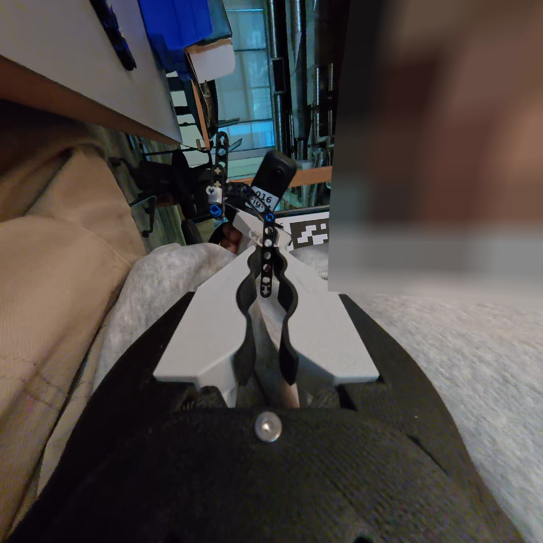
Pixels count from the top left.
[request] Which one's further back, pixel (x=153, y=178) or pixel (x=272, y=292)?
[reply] Measured from the camera, the farther of pixel (x=153, y=178) and pixel (x=272, y=292) is pixel (x=153, y=178).
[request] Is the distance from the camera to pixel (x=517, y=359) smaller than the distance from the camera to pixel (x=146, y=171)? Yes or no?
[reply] yes
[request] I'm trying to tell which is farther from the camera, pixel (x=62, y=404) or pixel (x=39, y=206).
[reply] As for pixel (x=62, y=404) and pixel (x=39, y=206), the farther away is pixel (x=39, y=206).
